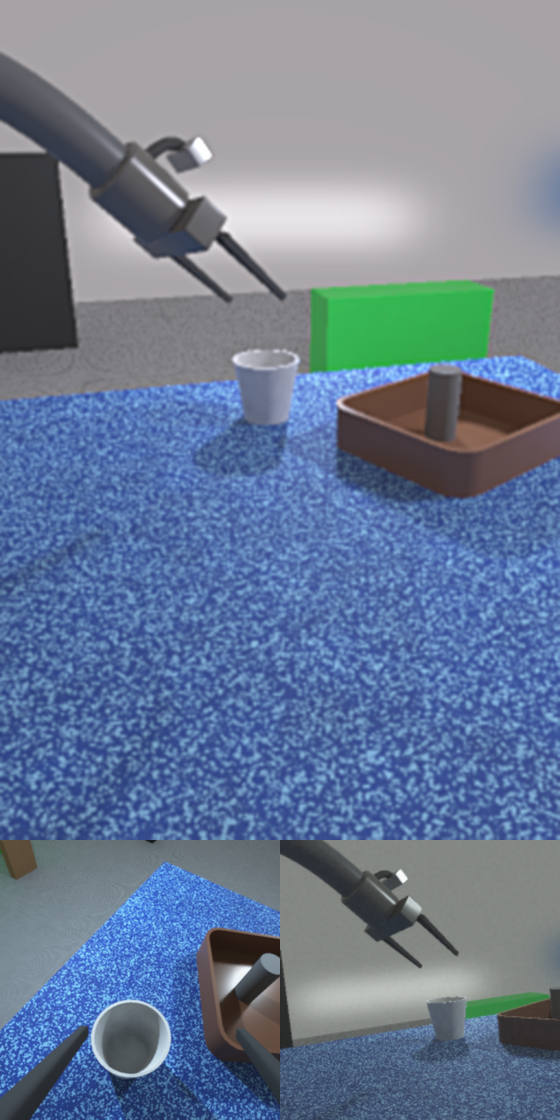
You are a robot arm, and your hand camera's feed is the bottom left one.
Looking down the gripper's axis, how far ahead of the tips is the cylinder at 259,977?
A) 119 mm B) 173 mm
B)
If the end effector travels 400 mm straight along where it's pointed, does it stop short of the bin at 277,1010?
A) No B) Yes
A)
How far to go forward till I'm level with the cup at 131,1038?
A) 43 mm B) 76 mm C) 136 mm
C)
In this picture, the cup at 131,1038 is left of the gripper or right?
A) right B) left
B)
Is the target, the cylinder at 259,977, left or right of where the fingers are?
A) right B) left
A)
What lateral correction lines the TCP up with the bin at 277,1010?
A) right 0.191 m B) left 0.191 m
A)
